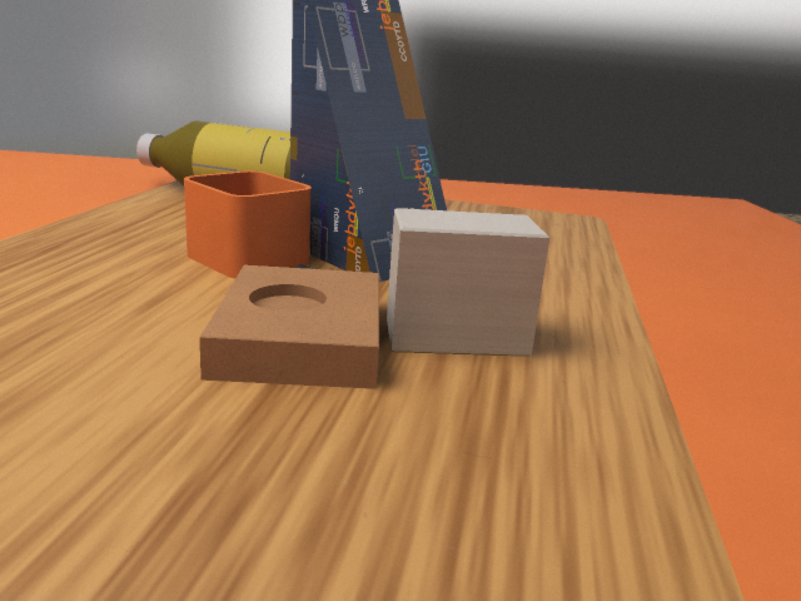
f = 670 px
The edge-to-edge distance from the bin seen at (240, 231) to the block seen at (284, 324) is 3 centimeters.
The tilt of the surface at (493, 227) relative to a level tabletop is 1 degree.
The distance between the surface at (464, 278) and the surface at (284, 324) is 9 centimeters.
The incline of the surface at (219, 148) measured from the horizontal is 61 degrees.
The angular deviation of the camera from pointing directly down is 69 degrees.
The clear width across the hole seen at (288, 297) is 4 centimeters.
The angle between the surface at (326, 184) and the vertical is 0 degrees.
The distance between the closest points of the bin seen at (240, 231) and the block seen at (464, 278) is 10 centimeters.
